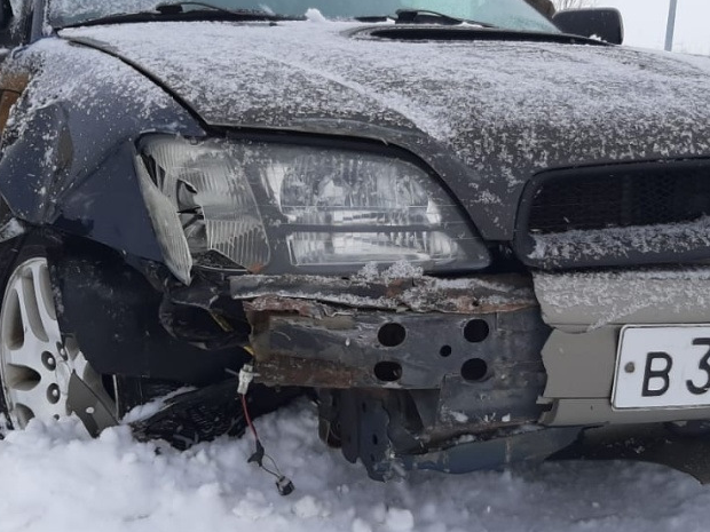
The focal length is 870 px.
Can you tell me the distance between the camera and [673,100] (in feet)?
5.05

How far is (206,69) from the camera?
153cm

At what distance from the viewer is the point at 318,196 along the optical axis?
1.37 m

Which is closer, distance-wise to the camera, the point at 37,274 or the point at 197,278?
the point at 197,278

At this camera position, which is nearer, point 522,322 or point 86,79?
point 522,322

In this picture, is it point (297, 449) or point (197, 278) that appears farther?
point (297, 449)

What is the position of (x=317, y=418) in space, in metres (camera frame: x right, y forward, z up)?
(-0.08, 1.82, -0.32)

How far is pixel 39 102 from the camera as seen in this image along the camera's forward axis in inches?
67.4

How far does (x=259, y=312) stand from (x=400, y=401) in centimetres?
28

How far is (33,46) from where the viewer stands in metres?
2.14

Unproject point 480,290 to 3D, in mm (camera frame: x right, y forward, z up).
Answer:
(192, 1315, -37)

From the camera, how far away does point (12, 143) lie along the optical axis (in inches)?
67.0

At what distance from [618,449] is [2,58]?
6.04 feet

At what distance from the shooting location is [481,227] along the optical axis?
4.46 feet

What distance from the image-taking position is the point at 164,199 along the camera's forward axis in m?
1.38

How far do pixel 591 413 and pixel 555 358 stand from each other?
12 centimetres

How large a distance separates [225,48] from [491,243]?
693 mm

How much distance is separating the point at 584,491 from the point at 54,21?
1.71m

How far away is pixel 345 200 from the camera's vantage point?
137 centimetres

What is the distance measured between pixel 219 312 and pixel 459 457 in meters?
0.46

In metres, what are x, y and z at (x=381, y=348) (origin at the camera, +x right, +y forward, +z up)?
(0.04, 1.28, -0.12)
